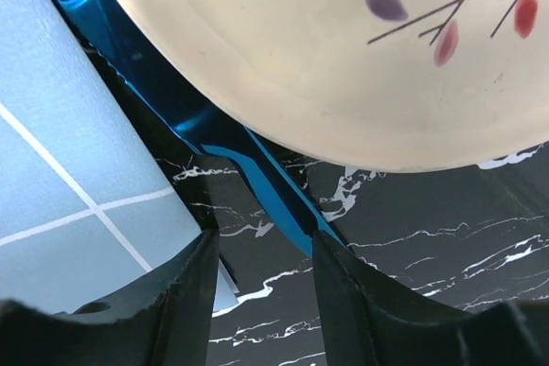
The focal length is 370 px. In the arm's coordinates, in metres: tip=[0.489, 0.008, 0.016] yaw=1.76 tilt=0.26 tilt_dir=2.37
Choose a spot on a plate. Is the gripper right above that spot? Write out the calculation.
Plate: at (374, 63)
Where the gripper would land: (260, 227)
Error right in the picture ~ 0.032 m
Error up in the picture ~ 0.071 m
Picture right, in the arm's axes = (cos(yaw), sin(yaw)) = (cos(1.76), sin(1.76)) = (-0.188, 0.982)
Picture up, in the arm's axes = (-sin(yaw), cos(yaw)) = (-0.982, -0.188)
Move = error right * picture right + error up * picture up = 0.032 * (-0.188, 0.982) + 0.071 * (-0.982, -0.188) = (-0.076, 0.018) m
New position = tip + move = (0.489, 0.008) + (-0.076, 0.018) = (0.413, 0.026) m
Distance to move = sqrt((-0.076)**2 + 0.018**2) = 0.078 m
Lined up (within 0.02 m)? 0.078 >= 0.02, so no
